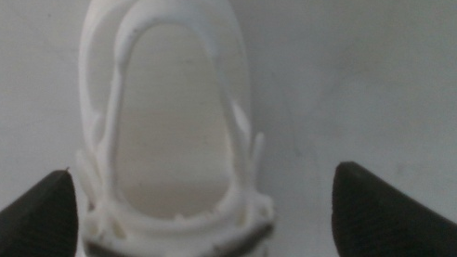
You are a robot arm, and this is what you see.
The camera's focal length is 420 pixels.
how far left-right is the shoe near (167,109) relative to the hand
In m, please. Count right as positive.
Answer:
-0.012
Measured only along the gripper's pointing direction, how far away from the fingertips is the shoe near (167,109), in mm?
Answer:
17
